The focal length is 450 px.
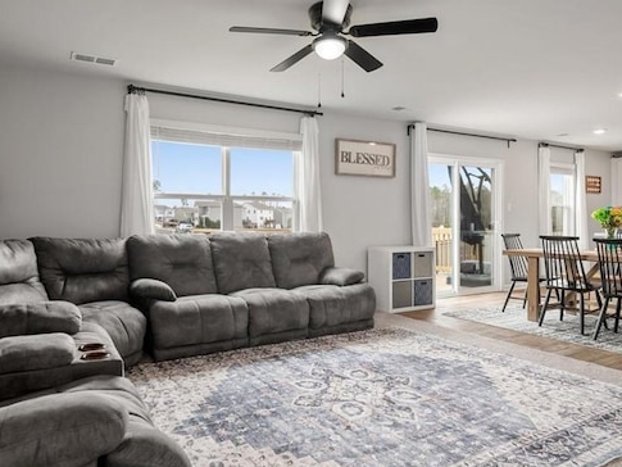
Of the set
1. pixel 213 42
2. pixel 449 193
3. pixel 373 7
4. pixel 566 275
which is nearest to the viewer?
pixel 373 7

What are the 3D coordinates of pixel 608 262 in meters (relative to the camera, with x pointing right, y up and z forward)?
(2.76, -0.27, 4.45)

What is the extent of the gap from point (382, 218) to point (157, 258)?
3.25m

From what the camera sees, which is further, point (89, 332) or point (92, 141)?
point (92, 141)

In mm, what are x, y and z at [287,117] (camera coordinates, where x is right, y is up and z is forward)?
(-284, 1381, 5320)

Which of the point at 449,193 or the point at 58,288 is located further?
the point at 449,193

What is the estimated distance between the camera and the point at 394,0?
2806 mm

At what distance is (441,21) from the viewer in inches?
124

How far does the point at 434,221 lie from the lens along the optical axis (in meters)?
7.04

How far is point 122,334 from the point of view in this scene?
3037mm

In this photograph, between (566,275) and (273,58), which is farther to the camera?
(566,275)

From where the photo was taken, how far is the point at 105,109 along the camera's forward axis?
165 inches

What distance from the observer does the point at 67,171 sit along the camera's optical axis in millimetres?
4021

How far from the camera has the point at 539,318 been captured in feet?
16.7

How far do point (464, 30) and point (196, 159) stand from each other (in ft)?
9.41

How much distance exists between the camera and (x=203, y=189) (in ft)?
16.0

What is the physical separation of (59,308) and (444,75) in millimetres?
3787

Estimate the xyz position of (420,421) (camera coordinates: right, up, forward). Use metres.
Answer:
(0.58, -1.01, 2.48)

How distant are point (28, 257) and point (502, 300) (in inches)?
231

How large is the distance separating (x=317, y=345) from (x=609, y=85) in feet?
12.9

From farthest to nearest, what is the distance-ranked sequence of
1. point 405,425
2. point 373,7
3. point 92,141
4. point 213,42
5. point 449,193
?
point 449,193, point 92,141, point 213,42, point 373,7, point 405,425

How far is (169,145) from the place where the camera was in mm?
4640

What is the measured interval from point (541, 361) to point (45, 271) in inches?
157
